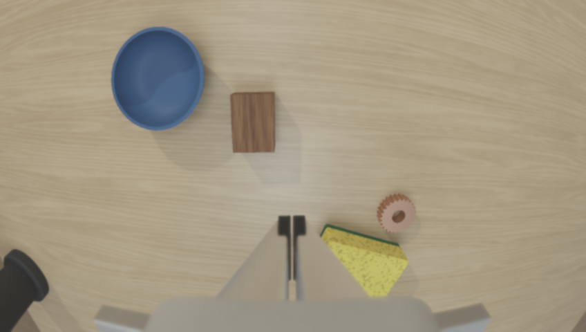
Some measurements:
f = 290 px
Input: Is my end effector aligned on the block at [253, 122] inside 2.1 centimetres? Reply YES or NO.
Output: NO.
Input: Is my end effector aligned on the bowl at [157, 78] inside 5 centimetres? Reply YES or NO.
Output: NO.
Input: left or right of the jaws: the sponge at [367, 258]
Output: right
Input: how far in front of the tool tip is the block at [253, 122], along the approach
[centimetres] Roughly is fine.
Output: 12
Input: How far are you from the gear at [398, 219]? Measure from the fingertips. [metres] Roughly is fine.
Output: 0.19
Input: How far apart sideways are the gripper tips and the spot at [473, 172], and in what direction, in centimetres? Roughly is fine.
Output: 19 to the right
